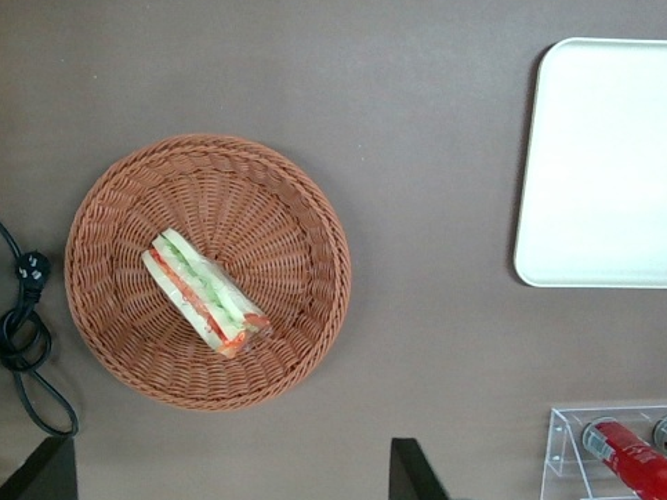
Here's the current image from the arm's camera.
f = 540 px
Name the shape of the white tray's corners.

Rounded

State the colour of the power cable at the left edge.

The power cable is black.

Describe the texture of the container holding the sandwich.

It has a woven wicker texture.

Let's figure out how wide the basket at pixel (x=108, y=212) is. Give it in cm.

29.0

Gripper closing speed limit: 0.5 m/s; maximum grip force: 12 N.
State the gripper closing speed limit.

The gripper closing speed limit is 0.5 m/s.

